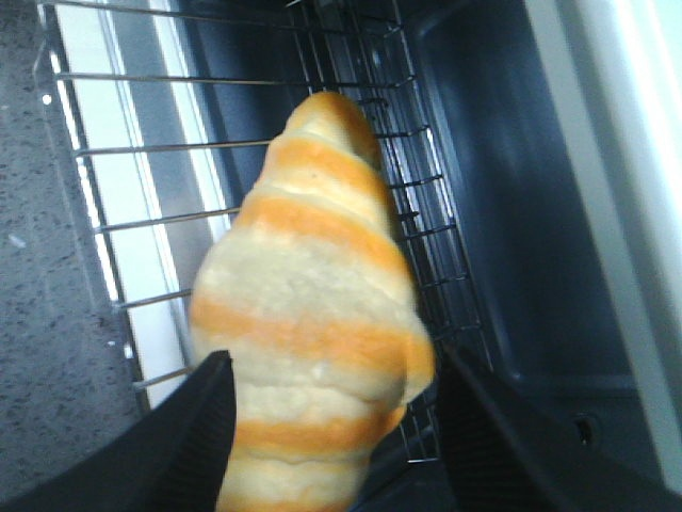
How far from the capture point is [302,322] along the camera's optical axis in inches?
5.79

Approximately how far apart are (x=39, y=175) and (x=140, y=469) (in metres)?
0.170

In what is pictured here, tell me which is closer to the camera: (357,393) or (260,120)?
(357,393)

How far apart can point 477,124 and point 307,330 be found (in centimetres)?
21.4

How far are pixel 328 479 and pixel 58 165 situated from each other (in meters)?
0.159

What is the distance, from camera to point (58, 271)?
200 mm

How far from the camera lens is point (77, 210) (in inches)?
8.20

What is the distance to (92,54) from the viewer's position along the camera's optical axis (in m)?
0.217

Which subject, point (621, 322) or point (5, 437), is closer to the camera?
point (621, 322)

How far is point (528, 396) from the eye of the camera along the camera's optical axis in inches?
13.24

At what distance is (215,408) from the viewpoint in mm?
94

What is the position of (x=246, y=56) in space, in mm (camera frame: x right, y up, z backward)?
(-55, 104, -290)

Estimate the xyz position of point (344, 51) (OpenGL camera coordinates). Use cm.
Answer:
(0.0, 12.3, -33.5)

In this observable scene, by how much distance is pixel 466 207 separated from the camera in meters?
0.332

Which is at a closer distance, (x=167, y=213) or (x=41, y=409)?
(x=41, y=409)

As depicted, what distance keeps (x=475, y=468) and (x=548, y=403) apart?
0.870 feet

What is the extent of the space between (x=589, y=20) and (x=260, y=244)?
10.4 cm

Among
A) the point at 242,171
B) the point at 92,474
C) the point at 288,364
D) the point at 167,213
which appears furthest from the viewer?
the point at 242,171

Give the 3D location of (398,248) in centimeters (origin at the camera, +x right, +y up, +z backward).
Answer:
(1.9, -0.1, -19.2)

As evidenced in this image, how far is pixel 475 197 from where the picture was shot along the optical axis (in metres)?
0.325

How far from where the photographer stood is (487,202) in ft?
1.053

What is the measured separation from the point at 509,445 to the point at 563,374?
27.2 cm

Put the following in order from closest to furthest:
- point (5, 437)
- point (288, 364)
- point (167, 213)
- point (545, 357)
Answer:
point (288, 364) → point (5, 437) → point (167, 213) → point (545, 357)
